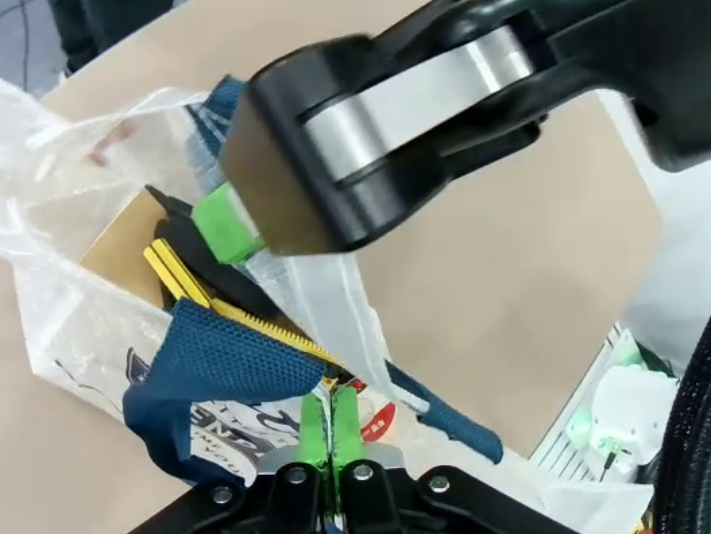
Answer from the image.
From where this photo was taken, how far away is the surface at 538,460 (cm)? Approximately 65.6 cm.
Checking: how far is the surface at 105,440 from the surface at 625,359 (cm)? That's roughly 78.3 cm.
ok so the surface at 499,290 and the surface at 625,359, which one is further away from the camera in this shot The surface at 625,359 is the more distant one.
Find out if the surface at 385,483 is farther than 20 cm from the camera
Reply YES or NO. NO.
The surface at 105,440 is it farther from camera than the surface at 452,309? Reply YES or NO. NO.
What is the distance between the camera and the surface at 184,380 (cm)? Its depth is about 14.2 cm.
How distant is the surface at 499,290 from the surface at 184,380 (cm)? I get 41.5 cm.
